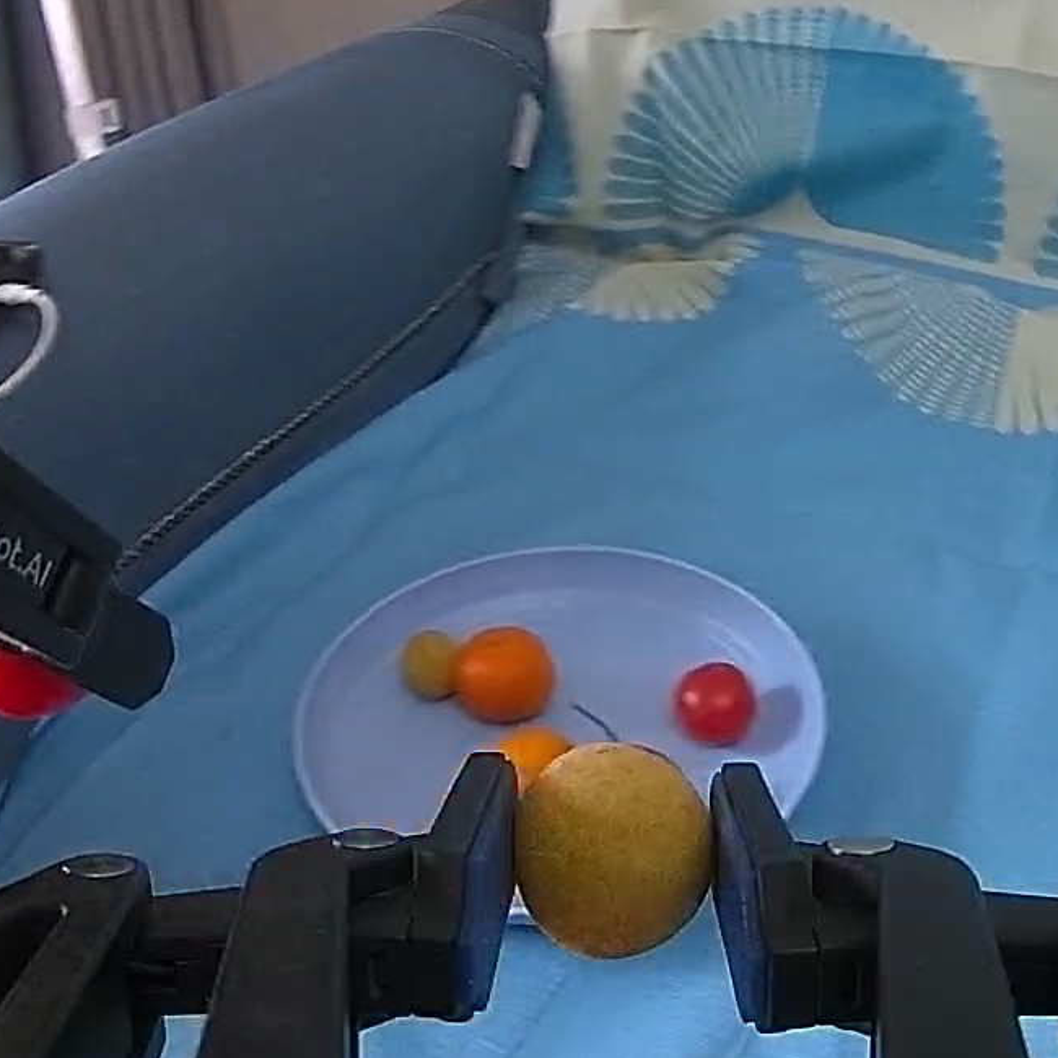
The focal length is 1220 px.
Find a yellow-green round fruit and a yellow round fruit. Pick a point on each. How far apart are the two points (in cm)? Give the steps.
Yellow-green round fruit: pixel (616, 826), depth ~ 12.5 cm
Yellow round fruit: pixel (427, 658), depth ~ 47.7 cm
Gap across the image ~ 8.0 cm
Depth gap = 47.7 - 12.5 = 35.2 cm
Total distance = sqrt(gap across the image**2 + depth gap**2) = sqrt(8.0**2 + 35.2**2) = 36.1 cm
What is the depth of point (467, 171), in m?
0.742
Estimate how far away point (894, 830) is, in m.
0.417
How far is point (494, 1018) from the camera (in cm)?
36.1
